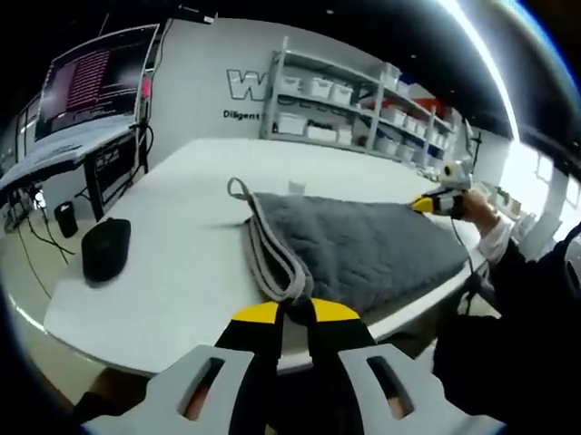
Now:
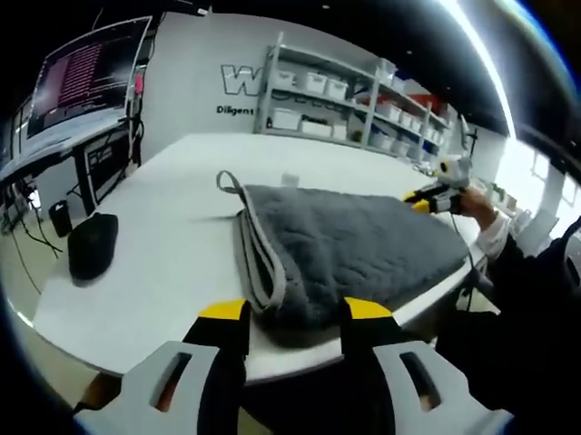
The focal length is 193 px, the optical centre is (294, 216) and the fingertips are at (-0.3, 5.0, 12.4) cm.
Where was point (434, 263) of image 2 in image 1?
[433, 267]
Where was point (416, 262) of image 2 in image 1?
[415, 266]
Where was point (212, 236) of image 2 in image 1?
[221, 243]
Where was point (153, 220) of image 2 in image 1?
[165, 226]
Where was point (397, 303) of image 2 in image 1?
[397, 304]
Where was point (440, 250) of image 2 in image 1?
[440, 255]
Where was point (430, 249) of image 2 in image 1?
[430, 254]
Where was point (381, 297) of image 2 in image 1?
[382, 298]
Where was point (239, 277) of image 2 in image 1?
[248, 282]
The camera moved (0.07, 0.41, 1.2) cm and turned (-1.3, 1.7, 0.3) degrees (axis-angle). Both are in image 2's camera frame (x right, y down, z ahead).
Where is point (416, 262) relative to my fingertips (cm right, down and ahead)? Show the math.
Match in image 1: (415, 266)
Lens distortion: too large to triangulate
Depth ≈ 18.2 cm
Right of the camera ≈ 13.8 cm
Down from the camera ≈ 5.2 cm
Offset = (right, down, depth) − fingertips = (13.8, 5.2, 18.2) − (-0.3, 5.0, 12.4) = (14.1, 0.2, 5.8) cm
Between the fingers? no
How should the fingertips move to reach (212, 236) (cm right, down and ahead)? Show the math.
Match in image 1: (221, 243)
Lens distortion: small
Without the rotation = (221, 243) rotated by (1.3, -1.7, -0.3) degrees = (215, 239)
Shift in x = 215 − 212 = 3 px, too small to triangulate
Depth ≈ 20.4 cm
Right of the camera ≈ -9.2 cm
Down from the camera ≈ 2.3 cm
Offset = (right, down, depth) − fingertips = (-9.2, 2.3, 20.4) − (-0.3, 5.0, 12.4) = (-8.9, -2.7, 8.0) cm
Between the fingers? no
